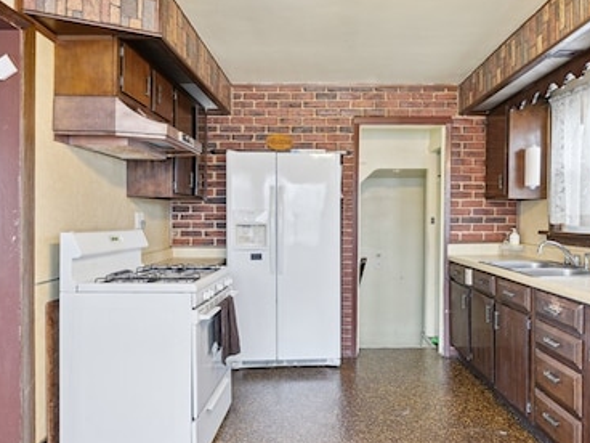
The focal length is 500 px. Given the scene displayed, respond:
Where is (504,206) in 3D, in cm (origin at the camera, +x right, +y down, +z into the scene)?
(185, -13, 427)

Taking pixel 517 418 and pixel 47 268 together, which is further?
pixel 517 418

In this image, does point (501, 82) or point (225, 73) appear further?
point (225, 73)

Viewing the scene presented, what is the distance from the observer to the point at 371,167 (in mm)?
4927

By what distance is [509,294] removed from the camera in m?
2.85

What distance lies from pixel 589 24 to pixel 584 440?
1.86 meters

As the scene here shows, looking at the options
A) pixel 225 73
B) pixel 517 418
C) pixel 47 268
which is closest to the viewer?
pixel 47 268

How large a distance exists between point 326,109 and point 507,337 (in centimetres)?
240

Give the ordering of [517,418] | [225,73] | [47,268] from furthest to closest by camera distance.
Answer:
[225,73] → [517,418] → [47,268]

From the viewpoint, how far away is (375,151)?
16.2 ft

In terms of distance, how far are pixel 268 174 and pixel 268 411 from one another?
5.74ft

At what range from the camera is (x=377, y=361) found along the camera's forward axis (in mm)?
4126

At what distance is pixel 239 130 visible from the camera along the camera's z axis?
4.37m

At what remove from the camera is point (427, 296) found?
4.81 metres

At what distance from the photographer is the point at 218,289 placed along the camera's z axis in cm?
289

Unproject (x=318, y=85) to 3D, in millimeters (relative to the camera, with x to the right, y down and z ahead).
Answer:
(212, -1169, 4316)

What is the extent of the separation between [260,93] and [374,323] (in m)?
2.69

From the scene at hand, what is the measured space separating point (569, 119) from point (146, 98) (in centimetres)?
274

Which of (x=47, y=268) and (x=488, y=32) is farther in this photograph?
(x=488, y=32)

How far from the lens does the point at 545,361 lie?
2386mm

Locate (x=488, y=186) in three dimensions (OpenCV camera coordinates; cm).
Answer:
(166, -29, 417)

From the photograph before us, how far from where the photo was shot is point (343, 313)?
14.2ft

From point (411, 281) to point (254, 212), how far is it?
2.23 m
